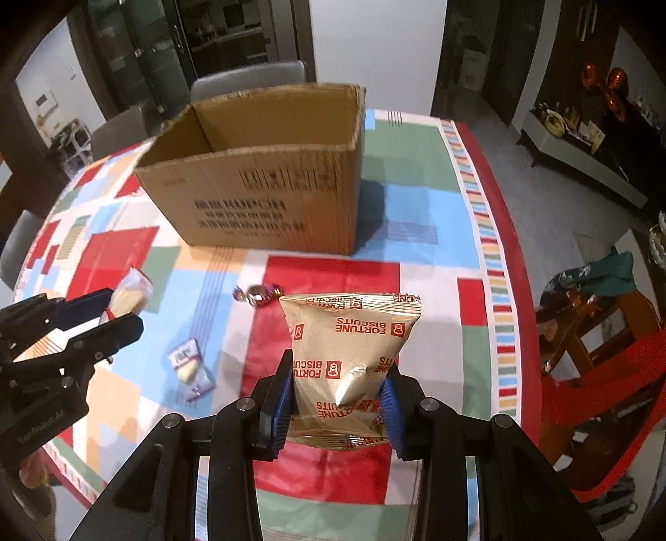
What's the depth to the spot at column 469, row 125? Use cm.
Estimated at 171.9 centimetres.
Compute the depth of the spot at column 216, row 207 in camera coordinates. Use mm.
Looks like 234 millimetres.
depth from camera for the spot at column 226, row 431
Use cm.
6.2 centimetres.
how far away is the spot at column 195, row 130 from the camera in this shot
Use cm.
26.9 centimetres from the camera.
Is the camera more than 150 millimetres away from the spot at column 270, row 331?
yes
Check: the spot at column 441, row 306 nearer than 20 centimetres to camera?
no
